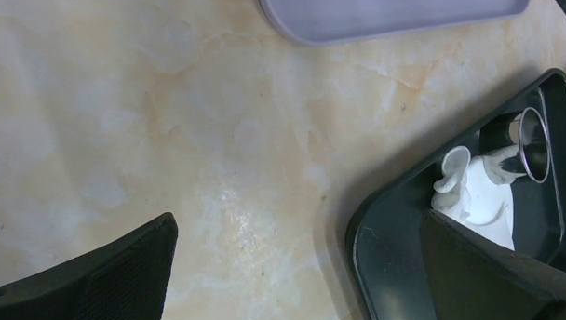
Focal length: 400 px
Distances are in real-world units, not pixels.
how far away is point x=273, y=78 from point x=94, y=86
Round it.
About 4 in.
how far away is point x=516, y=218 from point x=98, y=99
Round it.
About 16 in.
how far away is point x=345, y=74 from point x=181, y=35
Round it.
About 5 in.
